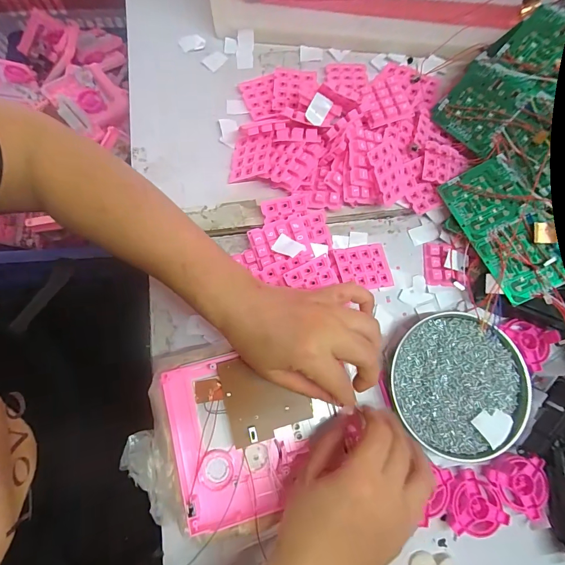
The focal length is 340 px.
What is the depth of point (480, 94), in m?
0.365
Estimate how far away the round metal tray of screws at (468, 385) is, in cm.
33.5
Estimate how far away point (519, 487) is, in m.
0.312
